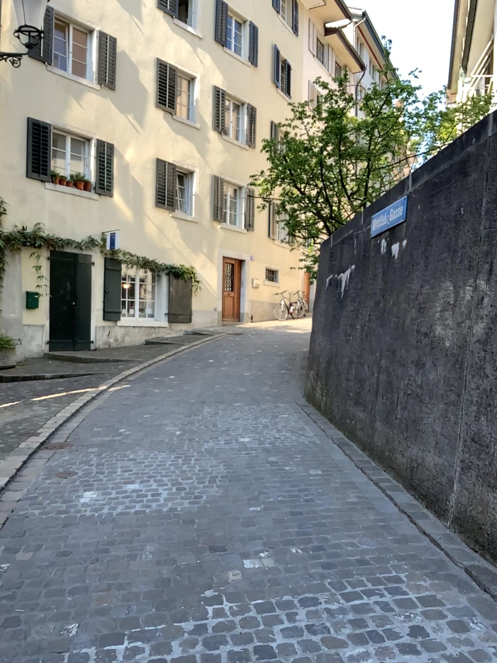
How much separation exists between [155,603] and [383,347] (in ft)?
9.48

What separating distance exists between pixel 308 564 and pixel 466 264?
2.00 m

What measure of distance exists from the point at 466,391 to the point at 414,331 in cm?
90

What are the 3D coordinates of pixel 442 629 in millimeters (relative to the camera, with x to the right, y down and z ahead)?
(790, 1227, 2273)

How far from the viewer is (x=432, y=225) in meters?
3.96

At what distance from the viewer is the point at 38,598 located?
2514 millimetres

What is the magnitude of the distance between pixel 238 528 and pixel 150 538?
51cm

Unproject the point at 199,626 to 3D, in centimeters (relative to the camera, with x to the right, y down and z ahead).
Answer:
(-21, 122, 228)

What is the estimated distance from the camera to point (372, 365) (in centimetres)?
486

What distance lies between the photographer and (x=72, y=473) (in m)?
4.26

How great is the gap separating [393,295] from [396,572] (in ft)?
7.81

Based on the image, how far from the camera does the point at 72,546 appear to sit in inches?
119

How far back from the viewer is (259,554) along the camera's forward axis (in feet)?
9.61

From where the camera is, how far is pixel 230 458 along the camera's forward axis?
469cm

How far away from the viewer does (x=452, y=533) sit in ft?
10.2

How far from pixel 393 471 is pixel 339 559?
4.65 ft

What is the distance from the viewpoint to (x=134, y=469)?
14.4 feet

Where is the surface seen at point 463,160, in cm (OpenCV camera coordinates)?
(136, -107, 353)
